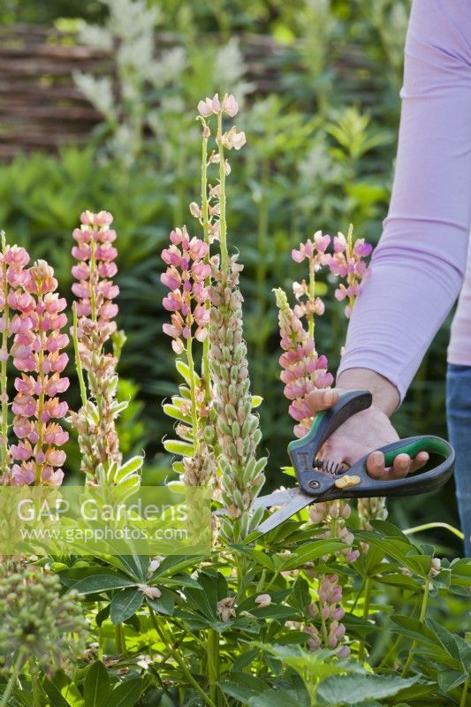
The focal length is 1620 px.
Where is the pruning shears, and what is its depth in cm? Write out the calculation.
Location: (351, 477)
Edges: (255, 498), (450, 445)
Span in the image = √((450 - 255)² + (498 - 445)²) = 202 px
True span ≈ 20.8 cm
Depth = focal length × true span / span in the image = 1620 × 20.8 / 202 = 166.8 cm
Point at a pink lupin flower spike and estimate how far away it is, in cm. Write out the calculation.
Location: (39, 380)
Edges: (37, 484), (41, 260)
Span in the image = √((41 - 37)² + (484 - 260)²) = 224 px
True span ≈ 23.1 cm
Depth = focal length × true span / span in the image = 1620 × 23.1 / 224 = 167.1 cm
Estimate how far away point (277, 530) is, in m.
1.641
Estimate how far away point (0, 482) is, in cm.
163.2
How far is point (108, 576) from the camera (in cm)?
157.1
